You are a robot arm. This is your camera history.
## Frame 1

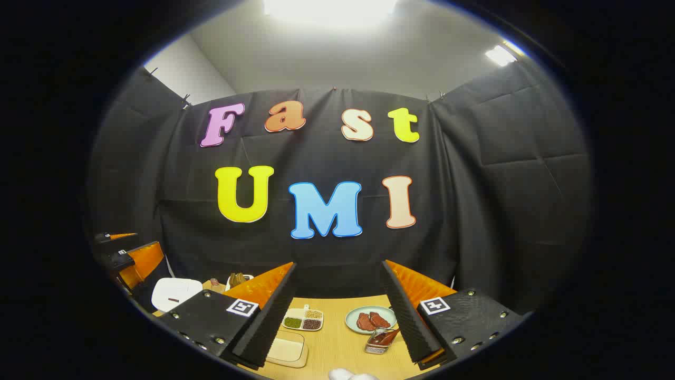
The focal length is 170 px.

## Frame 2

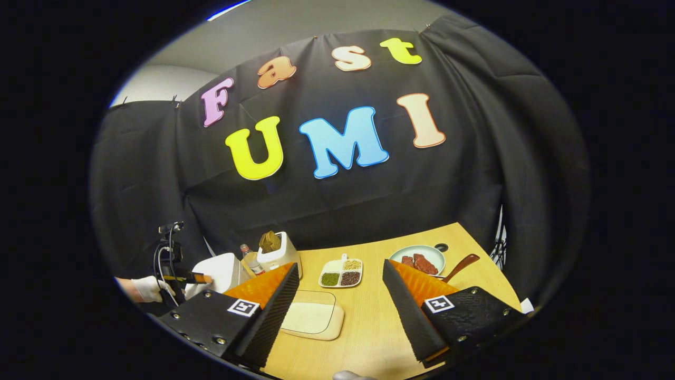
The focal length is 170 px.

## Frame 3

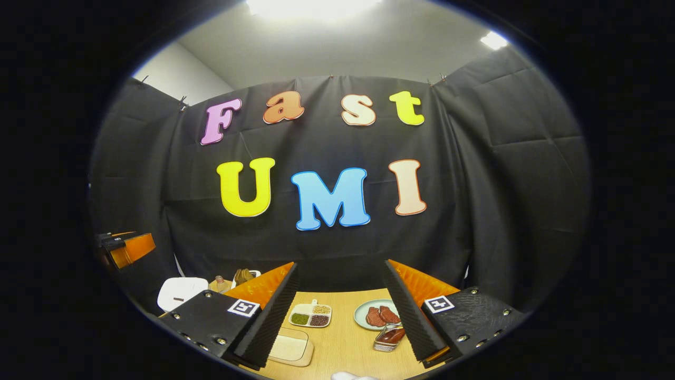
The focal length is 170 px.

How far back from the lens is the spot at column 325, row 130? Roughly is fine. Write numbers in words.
Eighty centimetres.
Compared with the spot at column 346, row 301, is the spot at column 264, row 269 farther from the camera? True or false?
True.
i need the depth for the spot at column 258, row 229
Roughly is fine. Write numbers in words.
Seventy-six centimetres.
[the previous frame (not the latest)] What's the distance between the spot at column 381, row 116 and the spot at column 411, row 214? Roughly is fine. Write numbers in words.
Fifty-four centimetres.
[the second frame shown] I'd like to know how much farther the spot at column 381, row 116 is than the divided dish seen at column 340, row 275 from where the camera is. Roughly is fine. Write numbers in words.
Twelve centimetres.
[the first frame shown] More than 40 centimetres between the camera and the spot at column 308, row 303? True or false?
True.
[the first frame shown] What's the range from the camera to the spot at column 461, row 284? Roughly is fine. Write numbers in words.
Sixty-two centimetres.
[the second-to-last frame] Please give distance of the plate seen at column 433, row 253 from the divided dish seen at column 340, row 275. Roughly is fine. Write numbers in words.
Thirty-five centimetres.
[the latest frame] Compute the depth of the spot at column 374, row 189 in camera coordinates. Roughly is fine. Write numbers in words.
Eighty centimetres.
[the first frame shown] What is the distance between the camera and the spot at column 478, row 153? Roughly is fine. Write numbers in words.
Sixty-eight centimetres.
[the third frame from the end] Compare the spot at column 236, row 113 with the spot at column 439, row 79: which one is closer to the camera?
The spot at column 236, row 113.
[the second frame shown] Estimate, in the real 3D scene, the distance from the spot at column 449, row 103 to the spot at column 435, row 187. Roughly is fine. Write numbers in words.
Fifty centimetres.
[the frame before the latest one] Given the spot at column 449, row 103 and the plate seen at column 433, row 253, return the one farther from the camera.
The spot at column 449, row 103.
